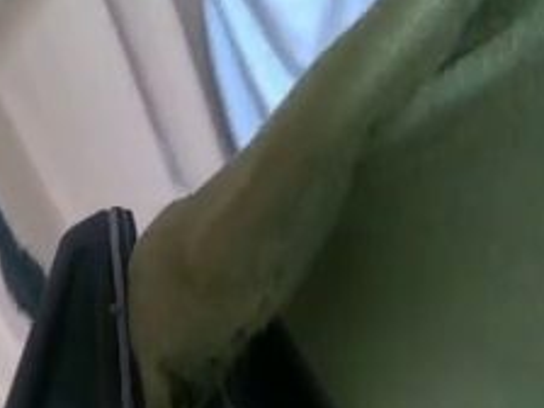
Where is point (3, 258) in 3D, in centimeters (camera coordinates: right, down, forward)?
(-20.7, 4.0, 59.0)

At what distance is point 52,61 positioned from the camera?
71.3 cm

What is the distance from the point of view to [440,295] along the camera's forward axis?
14.0 centimetres

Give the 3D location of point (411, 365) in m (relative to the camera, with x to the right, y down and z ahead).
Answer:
(0.023, 0.028, 0.145)

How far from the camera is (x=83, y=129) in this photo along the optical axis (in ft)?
2.50

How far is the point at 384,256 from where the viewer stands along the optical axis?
13.6cm

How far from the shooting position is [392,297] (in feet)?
0.46

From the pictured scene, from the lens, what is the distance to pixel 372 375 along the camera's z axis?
144 mm

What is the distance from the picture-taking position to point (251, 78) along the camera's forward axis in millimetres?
760

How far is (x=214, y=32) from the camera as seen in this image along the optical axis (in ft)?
2.44

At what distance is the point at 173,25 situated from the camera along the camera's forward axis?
70.3cm
